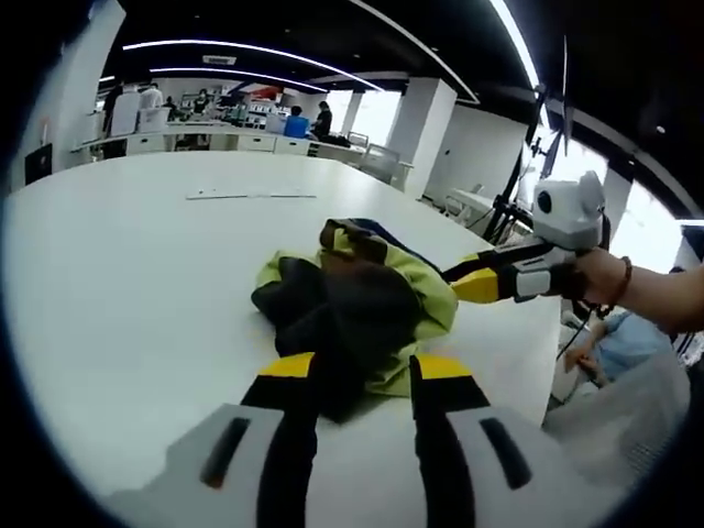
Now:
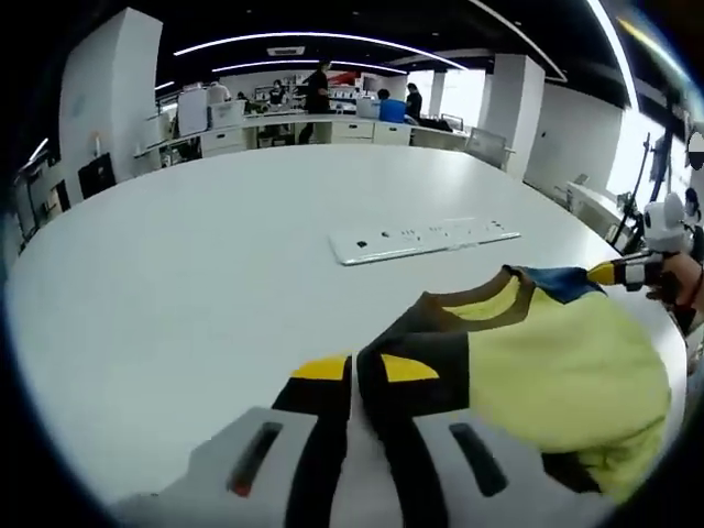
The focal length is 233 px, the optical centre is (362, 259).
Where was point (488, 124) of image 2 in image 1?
[392, 142]
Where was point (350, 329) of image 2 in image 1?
[179, 215]
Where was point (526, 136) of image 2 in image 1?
[428, 153]
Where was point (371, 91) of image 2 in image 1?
[286, 107]
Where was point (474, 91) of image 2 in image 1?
[387, 112]
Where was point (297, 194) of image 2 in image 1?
[182, 176]
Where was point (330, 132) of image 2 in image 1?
[236, 144]
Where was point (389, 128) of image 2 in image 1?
[290, 142]
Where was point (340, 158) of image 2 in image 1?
[220, 160]
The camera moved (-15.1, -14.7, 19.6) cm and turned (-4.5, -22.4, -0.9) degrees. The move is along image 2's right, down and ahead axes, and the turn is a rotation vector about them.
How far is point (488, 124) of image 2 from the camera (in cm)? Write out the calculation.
In image 1: (392, 142)
Lens distortion: too large to triangulate
Depth ≈ 337.1 cm
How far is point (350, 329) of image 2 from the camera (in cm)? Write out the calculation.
In image 1: (179, 215)
Lens distortion: too large to triangulate
Depth ≈ 16.0 cm
